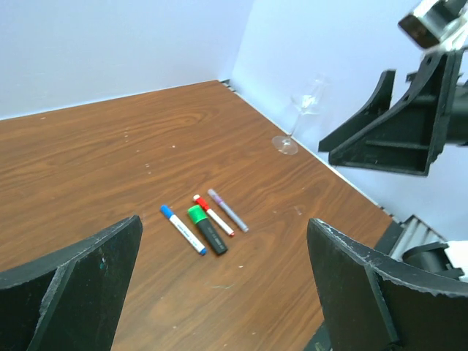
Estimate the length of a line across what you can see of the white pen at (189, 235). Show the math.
Physical size ~ 12.2 cm
Edge pixels: (162, 206), (205, 253)
Apparent size = sqrt((205 - 162)**2 + (253 - 206)**2) = 64 px
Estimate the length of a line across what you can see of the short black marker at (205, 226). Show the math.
Physical size ~ 10.7 cm
Edge pixels: (192, 206), (222, 253)
Apparent size = sqrt((222 - 192)**2 + (253 - 206)**2) = 56 px
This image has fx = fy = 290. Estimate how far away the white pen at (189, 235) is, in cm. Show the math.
Depth = focal length * physical size / apparent size = 290 * 12.2 / 64 = 55.3 cm
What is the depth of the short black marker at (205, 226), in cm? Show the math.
Depth = focal length * physical size / apparent size = 290 * 10.7 / 56 = 55.4 cm
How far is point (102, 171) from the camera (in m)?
0.566
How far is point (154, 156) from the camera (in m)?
0.640
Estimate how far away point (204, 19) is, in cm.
78.4
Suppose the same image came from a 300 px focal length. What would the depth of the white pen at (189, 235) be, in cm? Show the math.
Depth = focal length * physical size / apparent size = 300 * 12.2 / 64 = 57.2 cm
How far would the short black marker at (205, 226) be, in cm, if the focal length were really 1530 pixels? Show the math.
Depth = focal length * physical size / apparent size = 1530 * 10.7 / 56 = 292.3 cm
